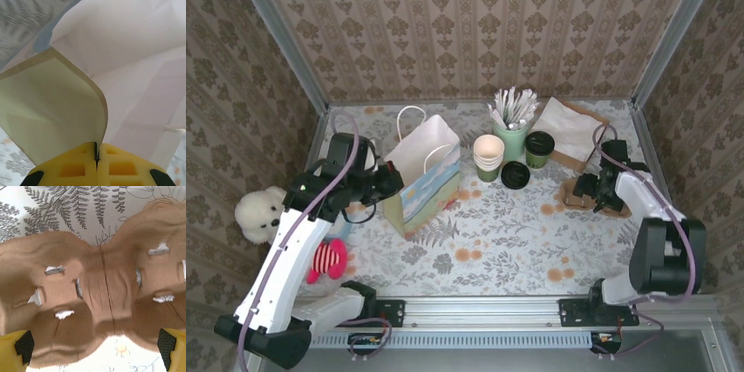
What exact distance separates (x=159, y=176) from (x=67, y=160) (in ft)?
0.120

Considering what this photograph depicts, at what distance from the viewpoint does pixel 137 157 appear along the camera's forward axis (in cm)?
7.4

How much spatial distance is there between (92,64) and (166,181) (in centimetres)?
29.9

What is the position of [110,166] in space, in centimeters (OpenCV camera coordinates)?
(0.7, 3.1, 7.1)

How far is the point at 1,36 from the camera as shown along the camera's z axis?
1.044 feet

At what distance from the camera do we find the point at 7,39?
0.322 meters

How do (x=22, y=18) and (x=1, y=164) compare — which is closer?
(x=1, y=164)

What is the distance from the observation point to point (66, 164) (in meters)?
0.071

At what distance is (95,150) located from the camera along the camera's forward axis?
81 mm

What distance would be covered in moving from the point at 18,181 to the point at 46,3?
363 mm

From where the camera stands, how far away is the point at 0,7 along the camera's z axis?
1.046 ft

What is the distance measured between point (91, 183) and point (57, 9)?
38.3 cm

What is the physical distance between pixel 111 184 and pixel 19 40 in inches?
13.42

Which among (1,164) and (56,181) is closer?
(56,181)

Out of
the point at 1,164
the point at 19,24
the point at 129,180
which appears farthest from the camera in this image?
the point at 19,24

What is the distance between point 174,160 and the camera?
50.7 cm

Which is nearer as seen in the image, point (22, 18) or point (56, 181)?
point (56, 181)

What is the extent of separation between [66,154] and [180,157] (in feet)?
1.801

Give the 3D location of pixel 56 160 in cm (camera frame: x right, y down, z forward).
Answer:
(-1.5, 2.9, 7.2)

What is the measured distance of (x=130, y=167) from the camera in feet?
0.231

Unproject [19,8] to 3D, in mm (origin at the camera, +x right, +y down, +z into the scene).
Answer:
(-147, -169, 333)

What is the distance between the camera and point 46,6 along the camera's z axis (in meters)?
0.357

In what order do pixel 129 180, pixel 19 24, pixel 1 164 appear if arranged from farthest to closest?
pixel 19 24, pixel 1 164, pixel 129 180
